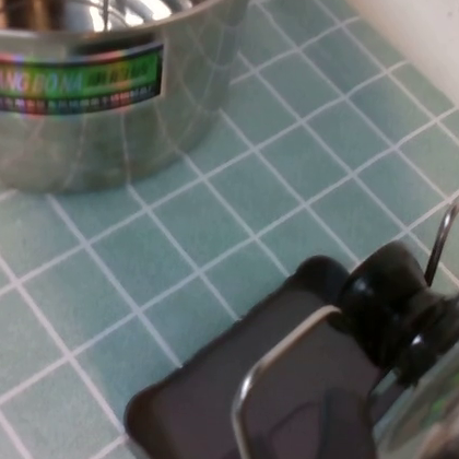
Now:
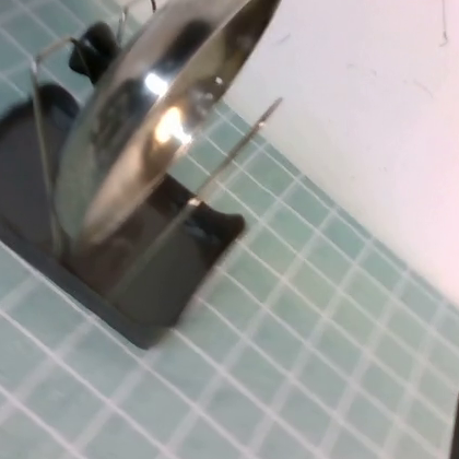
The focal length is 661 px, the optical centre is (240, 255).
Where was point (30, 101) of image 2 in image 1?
[288, 279]
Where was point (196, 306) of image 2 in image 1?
out of view
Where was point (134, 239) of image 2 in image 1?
out of view
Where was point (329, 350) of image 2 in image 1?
out of view
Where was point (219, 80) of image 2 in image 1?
out of view
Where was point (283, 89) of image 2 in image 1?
out of view
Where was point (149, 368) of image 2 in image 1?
out of view
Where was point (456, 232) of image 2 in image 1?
out of view
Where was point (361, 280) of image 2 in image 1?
out of view
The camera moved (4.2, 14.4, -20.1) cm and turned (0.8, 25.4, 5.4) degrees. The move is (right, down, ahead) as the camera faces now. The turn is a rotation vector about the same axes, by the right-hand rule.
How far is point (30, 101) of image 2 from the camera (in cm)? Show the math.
In image 1: (288, 279)
Lens distortion: small
Corrected for the turn = (288, 279) rotated by (-0.8, -25.4, -5.4) degrees = (-14, 300)
Shift in y = 300 - 101 = 199 px
Pixels from centre = 300 - 255 = 45 px
Depth = (focal length · move down - pixels from centre · move ahead) / shift = (661 · 14.4 - 45 · (-20.1)) / 199 = (9518.4 - (-904.5)) / 199 = 10422.9 / 199 = 52.4 cm
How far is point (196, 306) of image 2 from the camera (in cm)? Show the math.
In image 1: out of view, so can't triangulate
Depth by eye ≈ 49.6 cm
